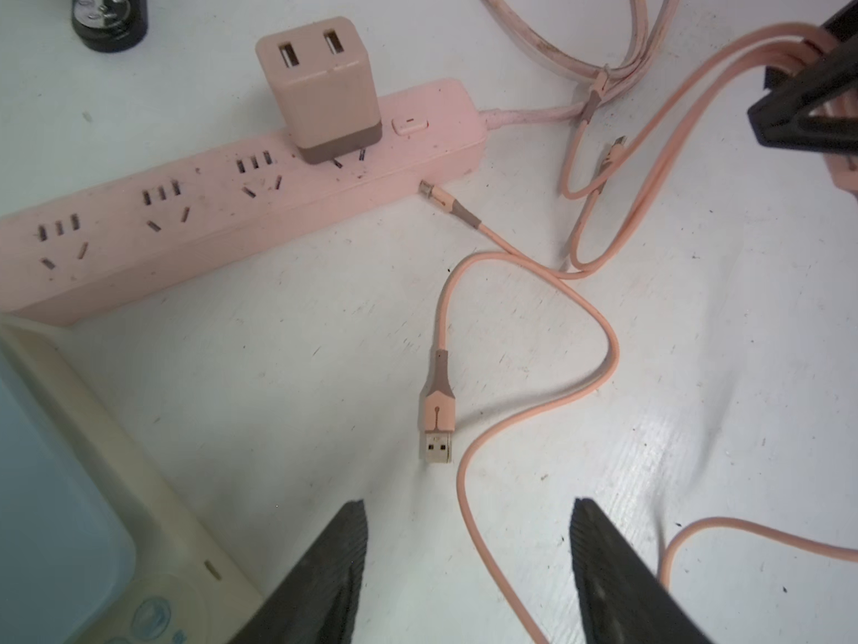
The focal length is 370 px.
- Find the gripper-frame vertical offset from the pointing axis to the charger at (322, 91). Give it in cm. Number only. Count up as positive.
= 9
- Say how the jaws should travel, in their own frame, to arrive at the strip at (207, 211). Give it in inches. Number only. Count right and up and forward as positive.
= (-5, 2, 4)
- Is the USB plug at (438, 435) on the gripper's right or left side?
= left
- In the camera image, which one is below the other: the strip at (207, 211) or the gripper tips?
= The gripper tips.
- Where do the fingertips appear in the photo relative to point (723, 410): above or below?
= Below.
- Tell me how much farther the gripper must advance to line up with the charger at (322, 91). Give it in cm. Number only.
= 11
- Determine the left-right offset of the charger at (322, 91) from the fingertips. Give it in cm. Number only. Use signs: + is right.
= -6
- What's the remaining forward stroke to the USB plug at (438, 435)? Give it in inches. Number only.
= 3
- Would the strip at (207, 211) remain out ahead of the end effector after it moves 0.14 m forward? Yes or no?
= No.
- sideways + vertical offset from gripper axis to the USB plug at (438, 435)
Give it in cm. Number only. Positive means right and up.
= (-2, -4)
